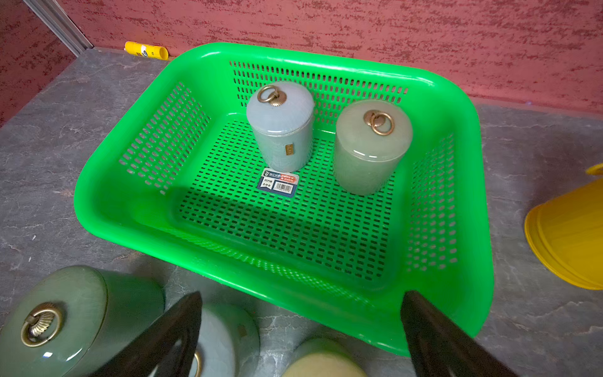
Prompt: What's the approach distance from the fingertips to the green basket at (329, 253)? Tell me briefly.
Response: 135 mm along the approach axis.

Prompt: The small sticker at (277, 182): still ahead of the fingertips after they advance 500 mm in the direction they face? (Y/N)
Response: N

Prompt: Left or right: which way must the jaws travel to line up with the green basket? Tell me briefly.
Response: Right!

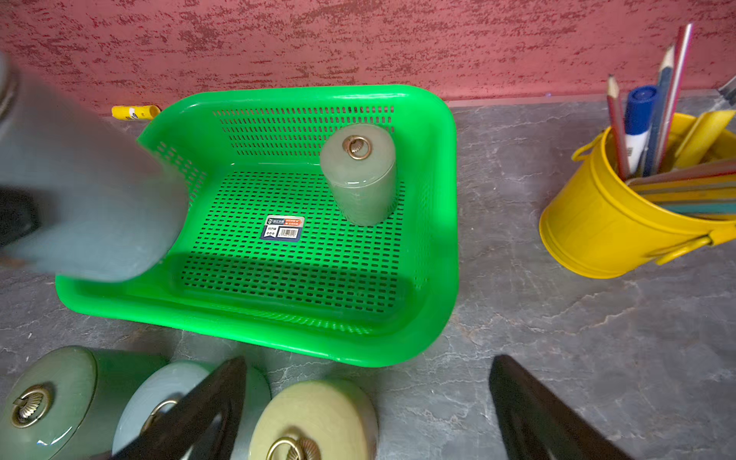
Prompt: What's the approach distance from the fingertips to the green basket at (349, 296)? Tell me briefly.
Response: 164 mm along the approach axis.

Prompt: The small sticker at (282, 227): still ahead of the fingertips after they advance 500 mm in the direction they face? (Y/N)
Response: N

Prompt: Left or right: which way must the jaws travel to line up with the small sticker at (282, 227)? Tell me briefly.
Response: Left!

